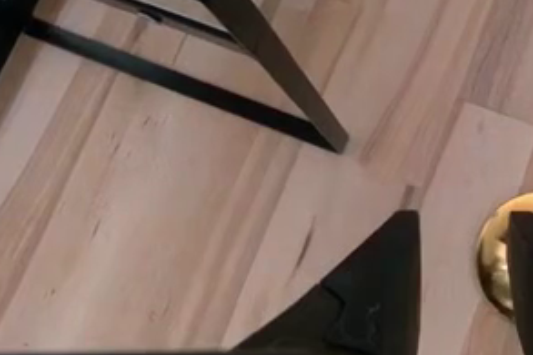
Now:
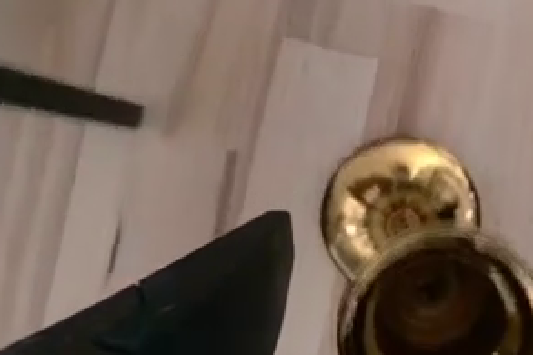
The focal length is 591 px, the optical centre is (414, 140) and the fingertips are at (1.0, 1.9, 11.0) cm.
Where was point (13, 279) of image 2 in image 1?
[223, 260]
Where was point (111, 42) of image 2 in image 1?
[332, 87]
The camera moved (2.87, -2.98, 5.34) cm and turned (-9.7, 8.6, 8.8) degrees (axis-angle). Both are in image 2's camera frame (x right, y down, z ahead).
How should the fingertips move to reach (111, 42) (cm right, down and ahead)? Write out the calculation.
Same point in image 1: (332, 87)
Lens distortion: small
With the camera's turn undone = (332, 87) rotated by (9.7, -8.6, -8.8) degrees = (220, 1)
Parallax in x = 220 − 111 = 109 px
Pixels from centre = 220 − 414 = -194 px
Depth = (focal length × move right − pixels from centre × move ahead) ÷ parallax = (591 × 2.87 − (-194) × 5.34) ÷ 109 = (1696.17 − (-1035.96)) ÷ 109 = 2732.13 ÷ 109 = 25.1 cm
Right of the camera = (x − centre x) × depth ÷ focal length = (111 − 414) × 25.1 ÷ 591 = -12.9 cm
Down from the camera = (y − centre y) × depth ÷ focal length = (42 − 140) × 25.1 ÷ 591 = -4.2 cm
Offset = (right, down, depth) − fingertips = (-12.9, -4.2, 25.1) − (1.0, 1.9, 11.0) = (-13.9, -6.1, 14.1) cm
If I closed now, would that point be between the fingertips? no
